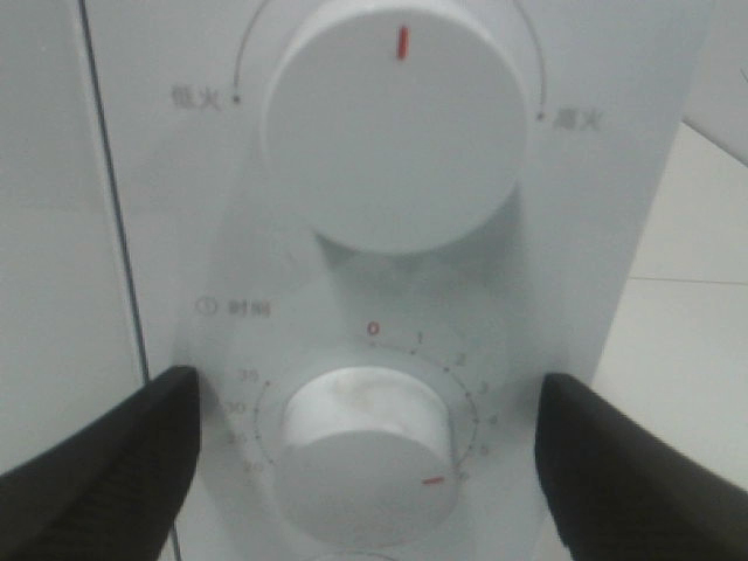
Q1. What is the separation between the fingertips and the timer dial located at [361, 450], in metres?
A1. Approximately 0.011 m.

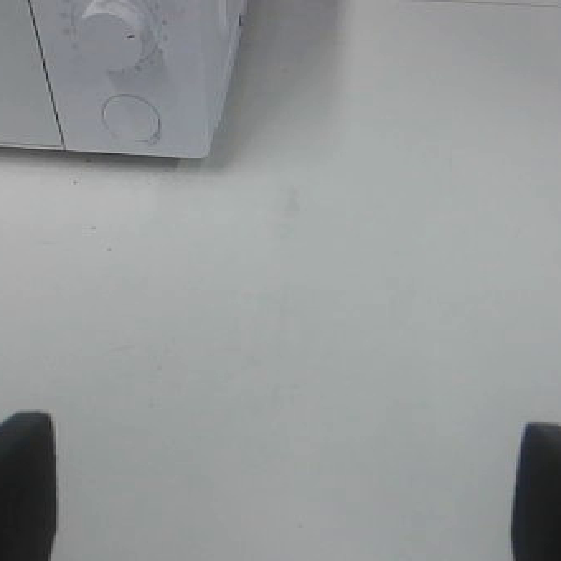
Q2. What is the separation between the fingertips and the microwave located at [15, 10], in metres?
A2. Approximately 0.396 m.

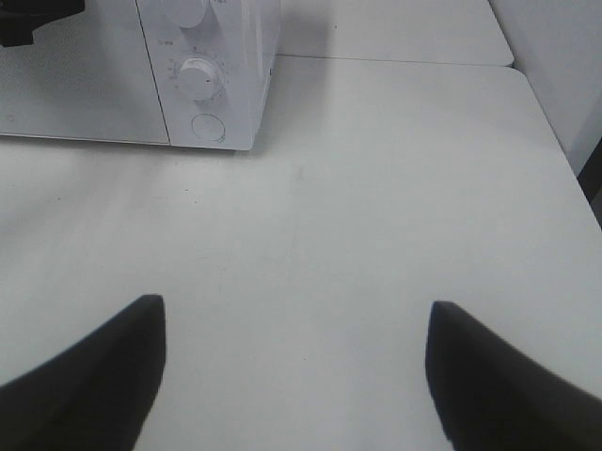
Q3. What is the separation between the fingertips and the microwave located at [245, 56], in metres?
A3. Approximately 0.362 m.

